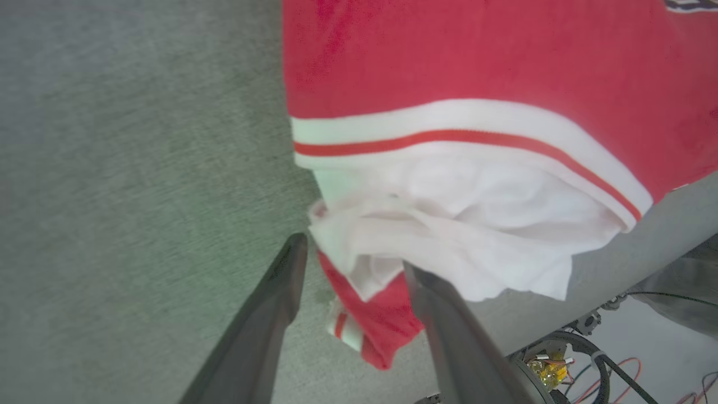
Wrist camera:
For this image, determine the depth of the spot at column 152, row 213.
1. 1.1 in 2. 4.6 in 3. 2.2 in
2
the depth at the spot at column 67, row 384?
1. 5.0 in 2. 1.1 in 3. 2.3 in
1
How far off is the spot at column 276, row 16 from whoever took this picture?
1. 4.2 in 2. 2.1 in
1
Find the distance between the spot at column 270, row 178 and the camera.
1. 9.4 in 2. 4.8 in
2
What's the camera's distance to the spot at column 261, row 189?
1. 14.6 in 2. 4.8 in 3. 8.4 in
2
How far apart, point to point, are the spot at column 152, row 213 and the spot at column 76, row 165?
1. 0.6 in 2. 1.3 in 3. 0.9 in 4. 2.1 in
2
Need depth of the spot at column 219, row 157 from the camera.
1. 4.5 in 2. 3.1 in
1
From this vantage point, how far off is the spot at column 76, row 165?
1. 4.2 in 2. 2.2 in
1
